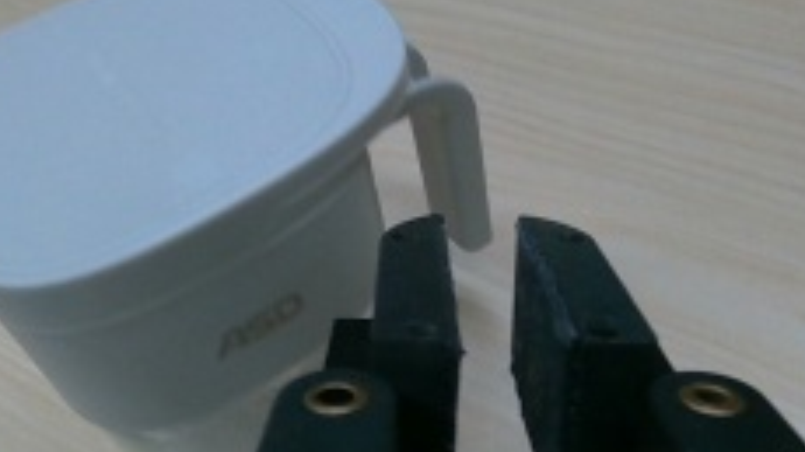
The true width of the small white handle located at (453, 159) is 1.6 cm.
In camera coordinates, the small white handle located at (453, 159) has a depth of 19.2 cm.
